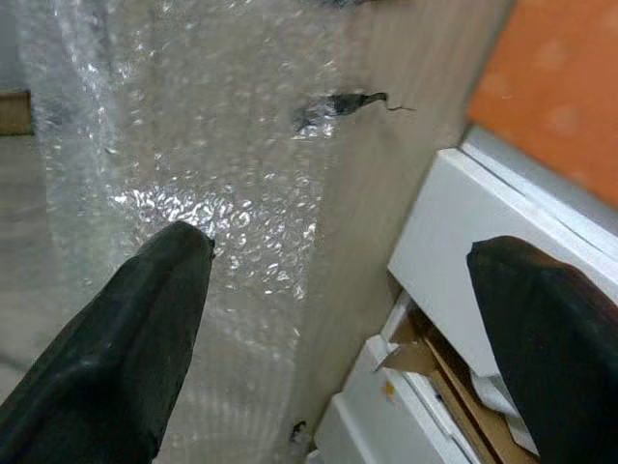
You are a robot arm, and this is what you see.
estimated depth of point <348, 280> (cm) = 42.7
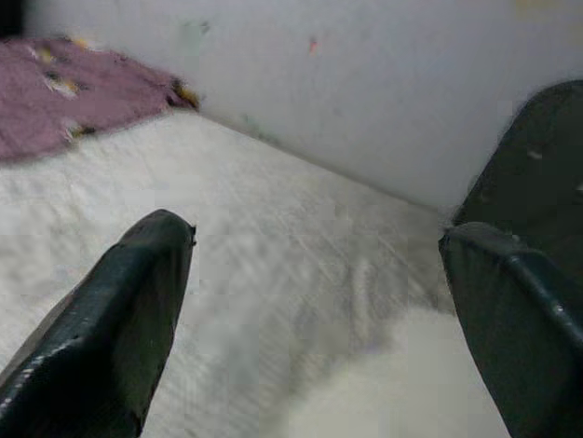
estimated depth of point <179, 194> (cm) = 87.8
